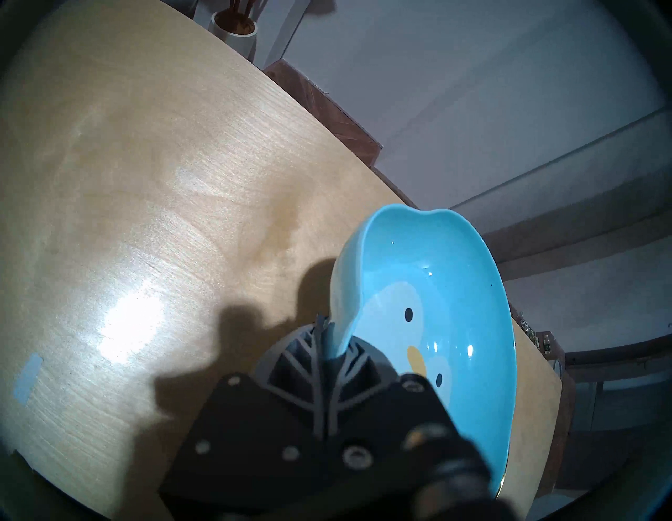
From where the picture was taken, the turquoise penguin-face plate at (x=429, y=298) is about 0.21 meters away.
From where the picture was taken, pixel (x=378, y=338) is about 0.17 meters away.
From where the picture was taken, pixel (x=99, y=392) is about 0.14 meters away.
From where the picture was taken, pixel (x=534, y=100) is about 0.85 meters away.
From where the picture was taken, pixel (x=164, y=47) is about 0.22 meters away.
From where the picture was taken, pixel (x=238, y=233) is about 0.22 meters away.
